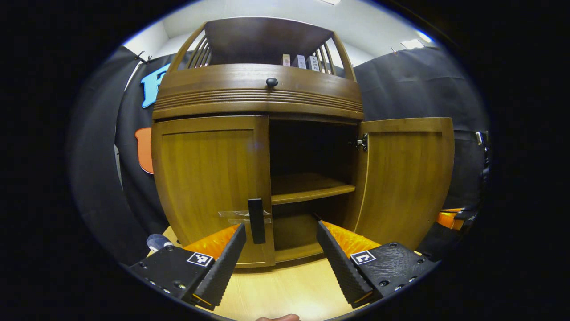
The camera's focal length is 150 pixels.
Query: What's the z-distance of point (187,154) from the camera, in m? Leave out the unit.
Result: 0.227
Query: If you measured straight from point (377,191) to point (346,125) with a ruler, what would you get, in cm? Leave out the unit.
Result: 21.3
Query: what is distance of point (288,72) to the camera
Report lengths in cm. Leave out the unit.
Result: 26.8
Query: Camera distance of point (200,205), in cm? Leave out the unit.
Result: 25.0
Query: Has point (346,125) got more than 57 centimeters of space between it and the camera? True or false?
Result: false
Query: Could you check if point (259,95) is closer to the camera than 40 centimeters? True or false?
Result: true
